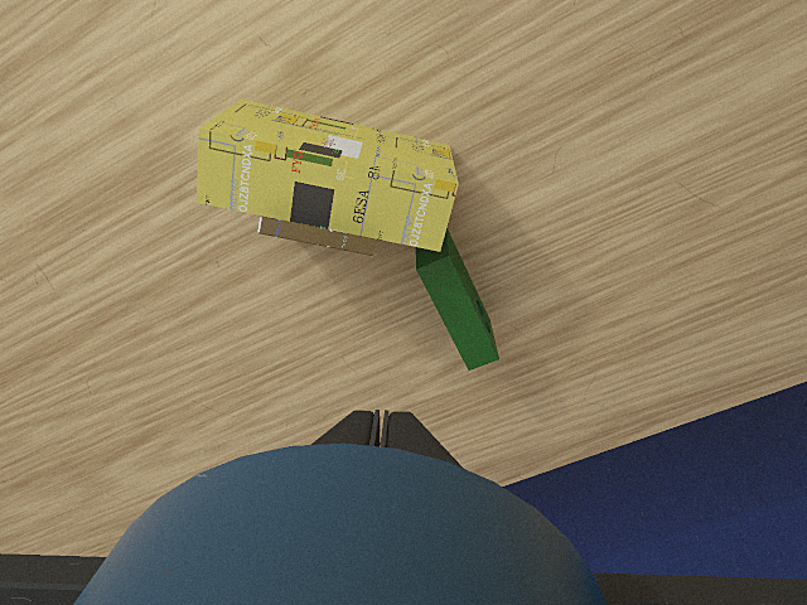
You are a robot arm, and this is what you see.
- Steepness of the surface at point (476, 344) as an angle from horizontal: 0°
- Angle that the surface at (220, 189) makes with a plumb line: 90°
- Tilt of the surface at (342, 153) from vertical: 1°
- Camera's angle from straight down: 30°
